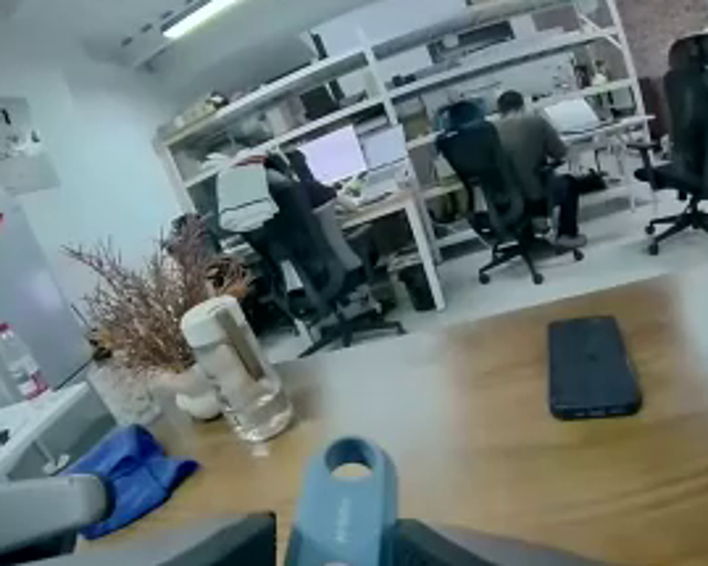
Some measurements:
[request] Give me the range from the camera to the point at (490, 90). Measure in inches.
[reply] around 124.5 inches
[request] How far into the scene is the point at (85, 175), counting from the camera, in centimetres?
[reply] around 222.0 centimetres
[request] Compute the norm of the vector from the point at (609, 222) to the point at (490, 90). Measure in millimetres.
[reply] around 1467 millimetres
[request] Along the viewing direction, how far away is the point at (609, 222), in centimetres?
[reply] around 261.9 centimetres
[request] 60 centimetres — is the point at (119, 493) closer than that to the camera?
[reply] yep
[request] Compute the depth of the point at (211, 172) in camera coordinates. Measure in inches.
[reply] around 131.0 inches
